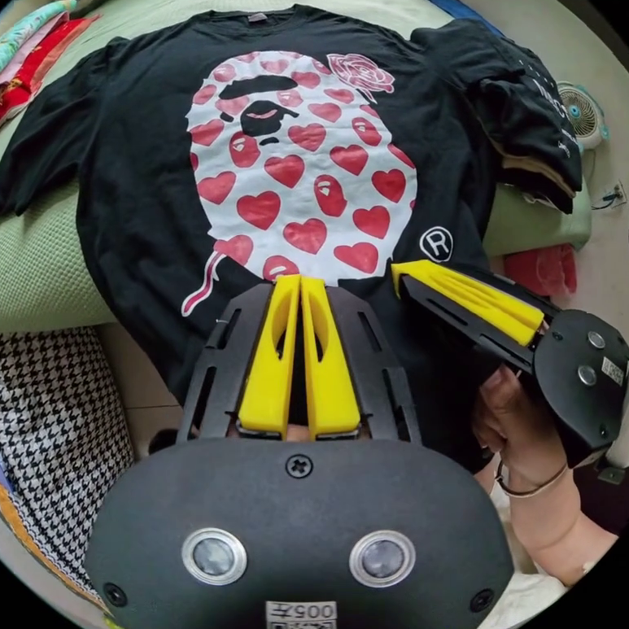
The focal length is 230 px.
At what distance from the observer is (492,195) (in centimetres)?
26.0

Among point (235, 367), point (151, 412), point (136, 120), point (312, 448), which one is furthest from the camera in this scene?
point (151, 412)

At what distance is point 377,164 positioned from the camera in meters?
0.22

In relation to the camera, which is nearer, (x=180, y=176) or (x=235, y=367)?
(x=235, y=367)

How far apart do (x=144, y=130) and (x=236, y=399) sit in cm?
32.3

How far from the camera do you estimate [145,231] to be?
0.592ft

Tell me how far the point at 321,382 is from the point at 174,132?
30.4 centimetres

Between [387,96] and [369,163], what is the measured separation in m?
0.16

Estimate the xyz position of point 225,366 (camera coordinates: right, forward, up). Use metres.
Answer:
(-0.031, 0.077, -0.019)

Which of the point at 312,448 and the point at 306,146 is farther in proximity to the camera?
the point at 306,146

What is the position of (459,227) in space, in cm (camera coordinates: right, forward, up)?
(18.0, 23.8, 10.3)

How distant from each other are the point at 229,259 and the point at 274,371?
0.15m

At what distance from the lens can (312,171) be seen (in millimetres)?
211

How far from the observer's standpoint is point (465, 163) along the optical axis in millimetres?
236

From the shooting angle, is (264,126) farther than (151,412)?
No

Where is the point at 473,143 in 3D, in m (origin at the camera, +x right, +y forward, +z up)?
(0.243, 0.235, 0.247)

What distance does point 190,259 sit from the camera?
0.616ft

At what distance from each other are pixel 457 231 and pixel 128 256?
0.37 m

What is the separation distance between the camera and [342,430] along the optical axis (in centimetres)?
6.7

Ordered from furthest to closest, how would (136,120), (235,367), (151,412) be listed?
(151,412)
(136,120)
(235,367)

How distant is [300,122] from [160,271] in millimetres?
225

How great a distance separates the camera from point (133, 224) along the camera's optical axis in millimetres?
178

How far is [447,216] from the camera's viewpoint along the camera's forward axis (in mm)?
233
